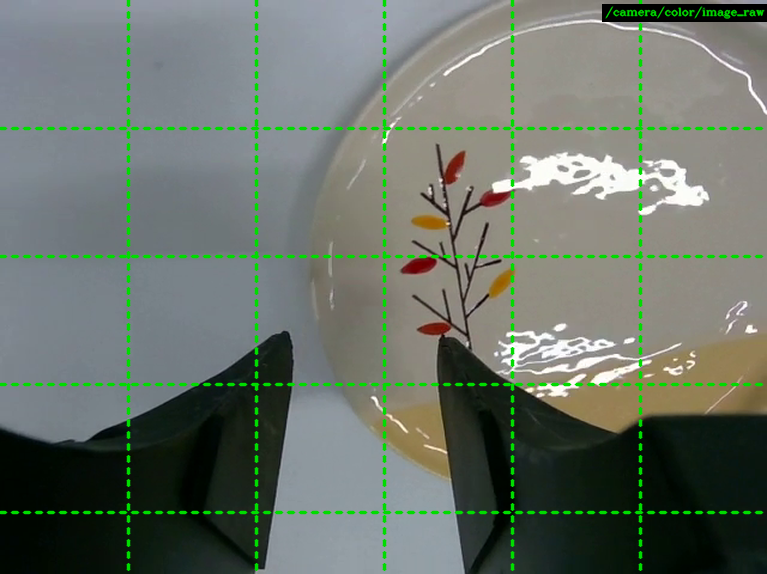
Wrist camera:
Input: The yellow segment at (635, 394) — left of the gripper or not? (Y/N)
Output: N
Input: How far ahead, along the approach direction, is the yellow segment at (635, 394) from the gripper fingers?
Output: 0.013 meters
